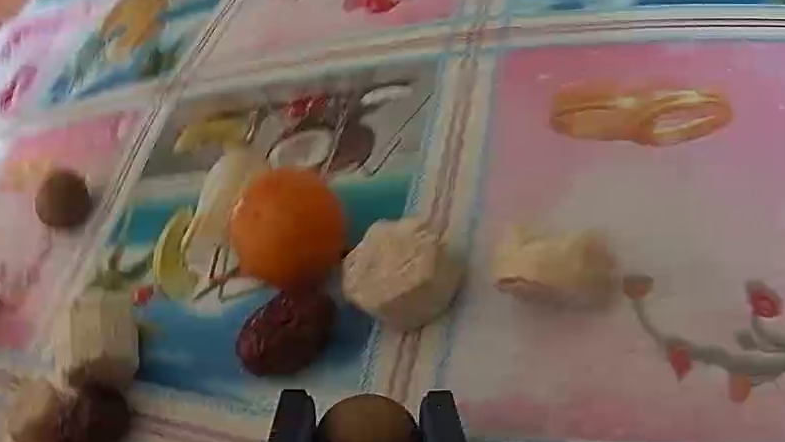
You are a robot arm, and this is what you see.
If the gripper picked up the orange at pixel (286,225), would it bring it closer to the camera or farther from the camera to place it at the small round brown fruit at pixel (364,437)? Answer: Closer.
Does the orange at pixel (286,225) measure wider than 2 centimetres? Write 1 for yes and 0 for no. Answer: 1
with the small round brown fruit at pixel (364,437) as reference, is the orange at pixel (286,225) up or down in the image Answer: Up.
